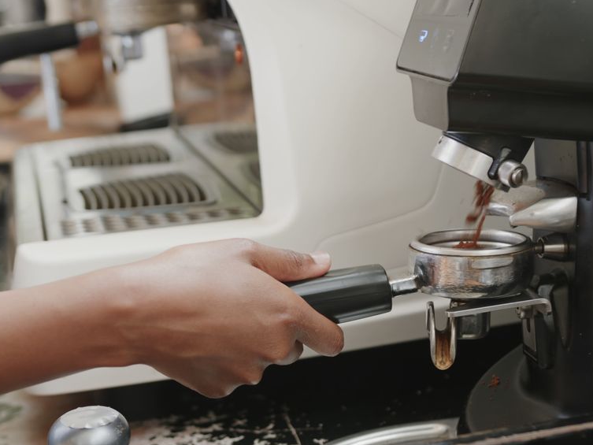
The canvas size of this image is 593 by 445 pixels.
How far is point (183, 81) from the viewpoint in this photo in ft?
3.47

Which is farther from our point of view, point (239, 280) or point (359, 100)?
point (359, 100)

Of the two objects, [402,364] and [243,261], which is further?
[402,364]

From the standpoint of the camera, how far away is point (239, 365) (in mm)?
468

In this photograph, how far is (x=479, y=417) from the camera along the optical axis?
51cm

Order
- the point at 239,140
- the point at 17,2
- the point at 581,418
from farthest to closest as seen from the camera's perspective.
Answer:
the point at 17,2 → the point at 239,140 → the point at 581,418

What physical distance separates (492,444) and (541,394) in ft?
0.49

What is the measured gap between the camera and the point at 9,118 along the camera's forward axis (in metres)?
1.79

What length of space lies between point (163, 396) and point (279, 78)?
27cm

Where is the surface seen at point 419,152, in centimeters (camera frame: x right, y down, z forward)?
(10, -5, 62)

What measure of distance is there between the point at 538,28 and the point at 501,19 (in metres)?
0.02

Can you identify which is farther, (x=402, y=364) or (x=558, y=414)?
(x=402, y=364)

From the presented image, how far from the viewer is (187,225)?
644 mm

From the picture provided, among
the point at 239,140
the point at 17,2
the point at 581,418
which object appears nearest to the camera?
the point at 581,418

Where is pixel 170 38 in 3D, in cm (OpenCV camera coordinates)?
(-17, -25, 108)

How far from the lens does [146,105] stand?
1527mm

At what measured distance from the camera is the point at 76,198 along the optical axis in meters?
0.77

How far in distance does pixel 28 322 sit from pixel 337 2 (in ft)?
1.08

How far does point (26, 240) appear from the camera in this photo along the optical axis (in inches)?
25.3

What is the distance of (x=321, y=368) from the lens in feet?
2.18

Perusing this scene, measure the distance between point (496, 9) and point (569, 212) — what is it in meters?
0.14

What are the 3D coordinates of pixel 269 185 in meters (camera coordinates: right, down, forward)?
(-0.02, -0.03, 0.62)

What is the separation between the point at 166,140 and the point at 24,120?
0.82 meters
